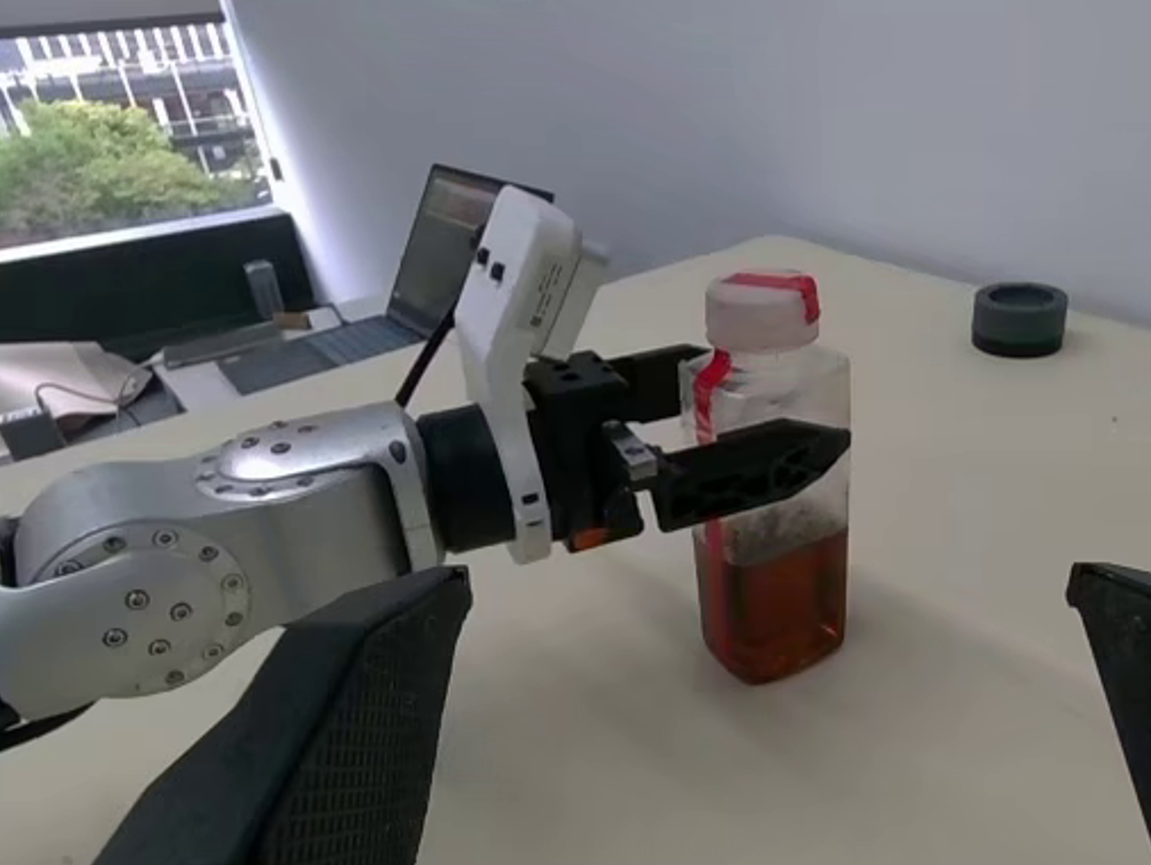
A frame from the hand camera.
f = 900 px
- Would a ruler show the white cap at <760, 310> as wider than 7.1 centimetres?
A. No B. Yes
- A
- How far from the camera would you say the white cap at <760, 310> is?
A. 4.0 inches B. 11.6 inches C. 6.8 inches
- B
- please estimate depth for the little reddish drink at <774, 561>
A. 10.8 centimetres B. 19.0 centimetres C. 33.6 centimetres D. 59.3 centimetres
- C
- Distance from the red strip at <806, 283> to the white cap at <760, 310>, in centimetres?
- 1.8 centimetres
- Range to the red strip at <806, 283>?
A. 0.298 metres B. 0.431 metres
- A
